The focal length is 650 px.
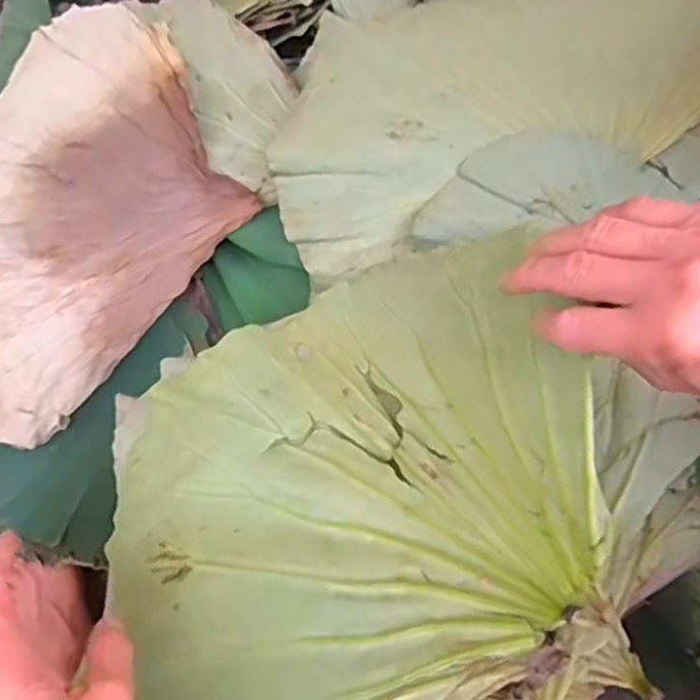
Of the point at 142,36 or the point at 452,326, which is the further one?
the point at 142,36

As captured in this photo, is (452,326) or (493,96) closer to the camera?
(452,326)

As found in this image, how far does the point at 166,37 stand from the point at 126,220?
0.229 metres

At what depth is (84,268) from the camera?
0.622 metres

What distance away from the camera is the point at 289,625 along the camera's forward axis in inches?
13.42

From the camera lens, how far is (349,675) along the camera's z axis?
31.6 cm

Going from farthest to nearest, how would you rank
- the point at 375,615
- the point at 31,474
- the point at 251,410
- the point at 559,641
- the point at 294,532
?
the point at 31,474 → the point at 251,410 → the point at 294,532 → the point at 375,615 → the point at 559,641

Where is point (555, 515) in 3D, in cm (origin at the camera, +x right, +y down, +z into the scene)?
(9.9, 7.9, 31.4)

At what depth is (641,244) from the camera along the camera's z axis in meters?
0.285

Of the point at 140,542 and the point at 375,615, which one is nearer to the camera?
the point at 375,615

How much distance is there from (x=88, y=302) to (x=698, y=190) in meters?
0.610

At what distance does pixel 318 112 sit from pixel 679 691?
23.51 inches

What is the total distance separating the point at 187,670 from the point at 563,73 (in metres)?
0.632

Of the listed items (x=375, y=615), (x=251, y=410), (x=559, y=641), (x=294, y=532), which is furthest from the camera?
(x=251, y=410)

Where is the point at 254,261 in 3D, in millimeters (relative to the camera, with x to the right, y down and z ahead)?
(-97, -90, 669)

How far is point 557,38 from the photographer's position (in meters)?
0.693

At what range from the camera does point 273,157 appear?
2.049 ft

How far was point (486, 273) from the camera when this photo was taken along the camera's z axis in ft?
1.302

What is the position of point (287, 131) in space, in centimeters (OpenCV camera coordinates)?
(-6.1, -21.3, 63.8)

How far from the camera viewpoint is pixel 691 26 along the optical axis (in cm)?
68.6

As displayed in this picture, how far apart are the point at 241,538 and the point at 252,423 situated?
0.070 metres

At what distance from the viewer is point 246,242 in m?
0.669

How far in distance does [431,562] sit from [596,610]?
80mm
